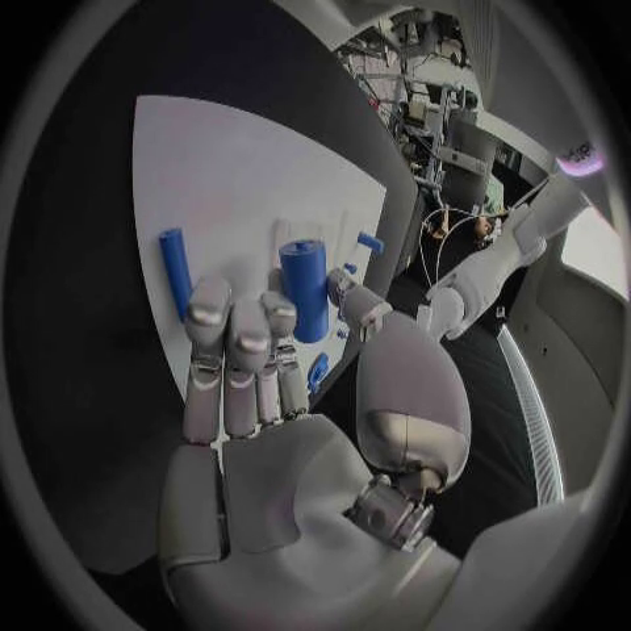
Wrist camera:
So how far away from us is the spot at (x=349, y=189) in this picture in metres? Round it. 0.22 metres.
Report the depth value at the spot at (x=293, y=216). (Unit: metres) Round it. 0.16 metres.
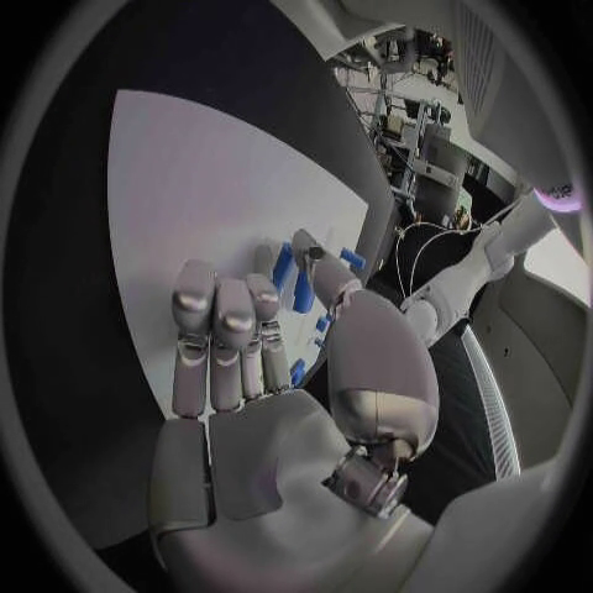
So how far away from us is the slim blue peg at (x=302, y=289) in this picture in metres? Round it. 0.18 metres.
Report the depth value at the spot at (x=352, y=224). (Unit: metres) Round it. 0.28 metres.
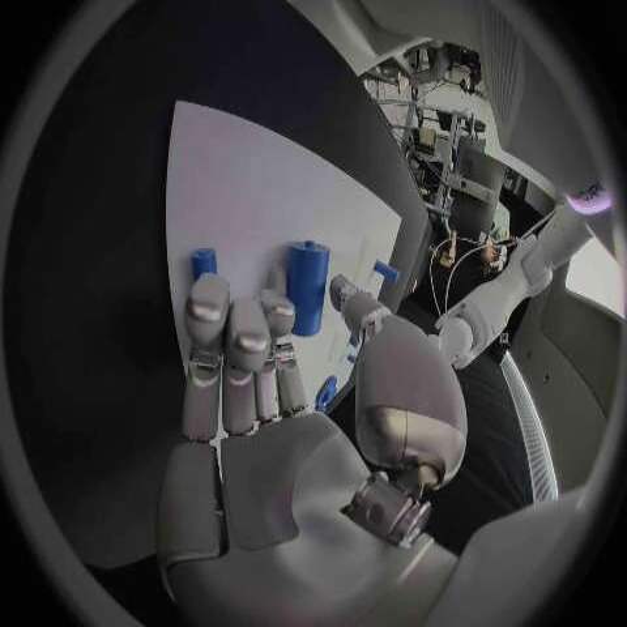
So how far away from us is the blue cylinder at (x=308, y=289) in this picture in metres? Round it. 0.14 metres.
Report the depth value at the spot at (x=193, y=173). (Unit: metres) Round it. 0.07 metres.
